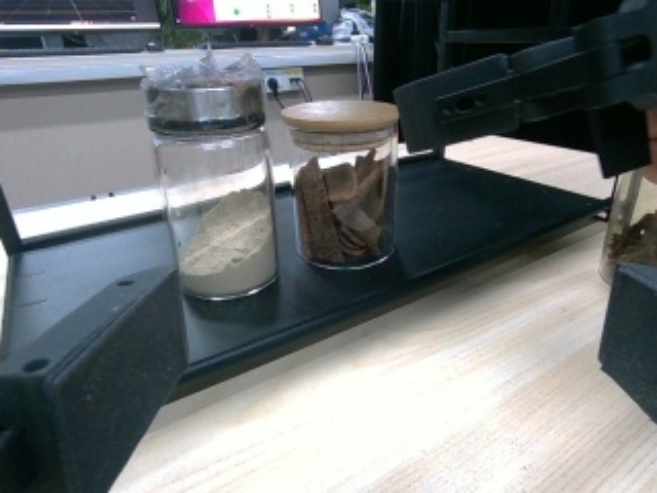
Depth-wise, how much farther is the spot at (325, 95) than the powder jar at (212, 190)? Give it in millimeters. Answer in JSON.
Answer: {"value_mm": 1541}
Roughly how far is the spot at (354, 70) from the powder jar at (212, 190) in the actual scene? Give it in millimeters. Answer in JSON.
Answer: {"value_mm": 1723}
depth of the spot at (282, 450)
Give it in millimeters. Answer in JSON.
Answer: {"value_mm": 163}
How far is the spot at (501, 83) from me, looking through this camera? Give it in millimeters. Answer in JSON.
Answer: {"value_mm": 130}
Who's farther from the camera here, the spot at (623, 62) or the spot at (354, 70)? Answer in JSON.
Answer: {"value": "spot at (354, 70)"}
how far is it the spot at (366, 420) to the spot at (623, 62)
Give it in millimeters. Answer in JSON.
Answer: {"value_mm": 145}
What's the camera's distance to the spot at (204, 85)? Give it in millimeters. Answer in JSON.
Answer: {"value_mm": 196}
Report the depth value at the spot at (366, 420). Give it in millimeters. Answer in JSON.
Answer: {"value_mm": 173}
